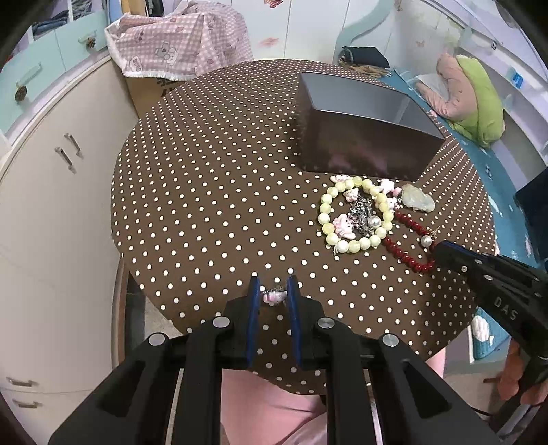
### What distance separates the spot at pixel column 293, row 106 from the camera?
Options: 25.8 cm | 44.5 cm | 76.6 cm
25.8 cm

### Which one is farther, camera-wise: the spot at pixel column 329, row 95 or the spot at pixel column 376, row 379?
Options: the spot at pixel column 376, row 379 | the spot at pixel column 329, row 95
the spot at pixel column 329, row 95

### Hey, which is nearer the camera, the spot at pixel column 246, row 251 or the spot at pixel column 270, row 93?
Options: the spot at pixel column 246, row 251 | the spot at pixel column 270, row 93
the spot at pixel column 246, row 251

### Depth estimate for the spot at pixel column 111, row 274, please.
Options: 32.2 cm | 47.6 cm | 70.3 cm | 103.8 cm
70.3 cm

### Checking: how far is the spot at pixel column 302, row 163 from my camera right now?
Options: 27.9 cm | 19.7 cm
19.7 cm

